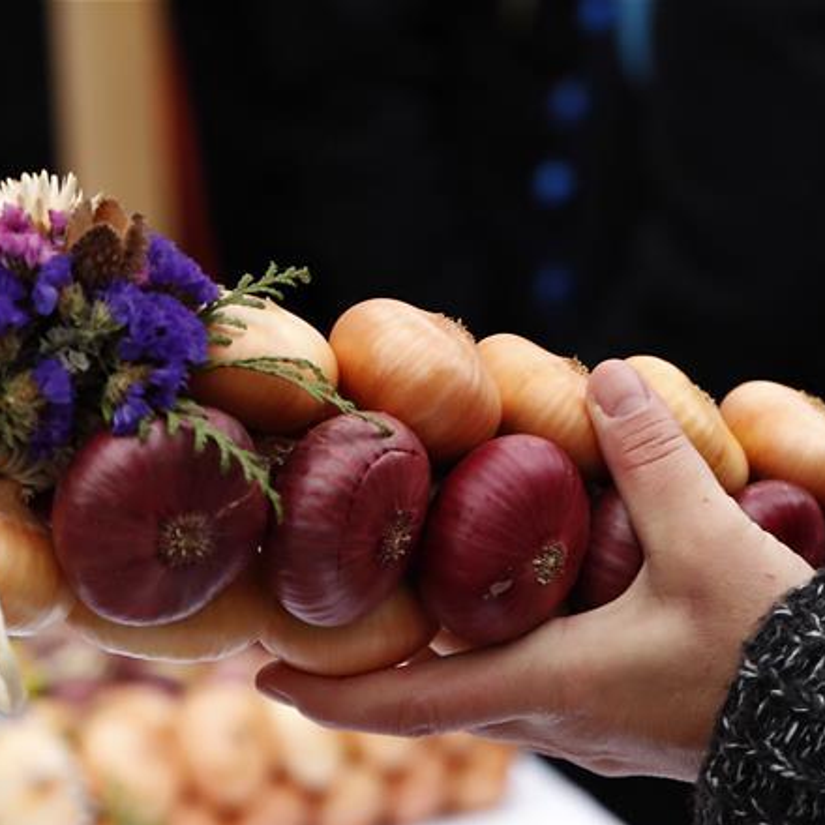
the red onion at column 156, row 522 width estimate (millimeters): 63
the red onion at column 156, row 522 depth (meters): 0.738
